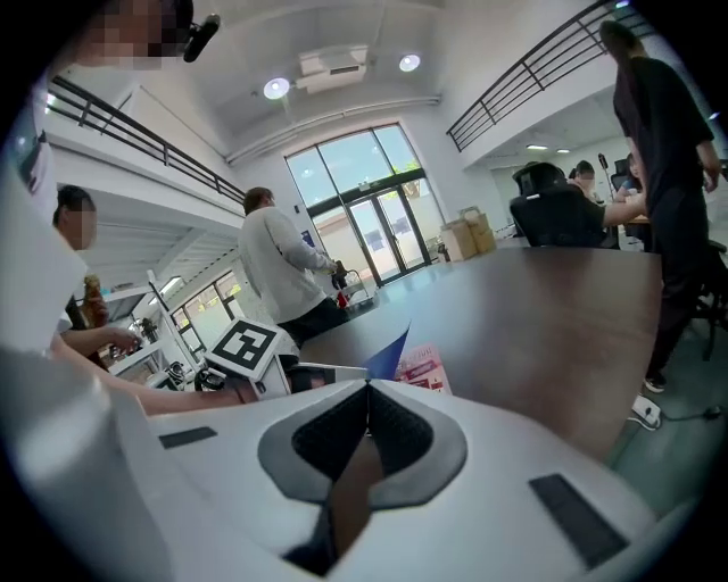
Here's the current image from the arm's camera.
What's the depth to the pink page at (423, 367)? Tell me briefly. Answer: The camera is 0.36 m from the pink page at (423, 367).
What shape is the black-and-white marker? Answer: Roughly square
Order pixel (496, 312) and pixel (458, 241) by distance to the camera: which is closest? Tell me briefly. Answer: That's pixel (496, 312).
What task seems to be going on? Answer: A gripper seems to be handling a booklet or papers at the edge of a table.
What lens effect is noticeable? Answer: Fisheye distortion with dark corners
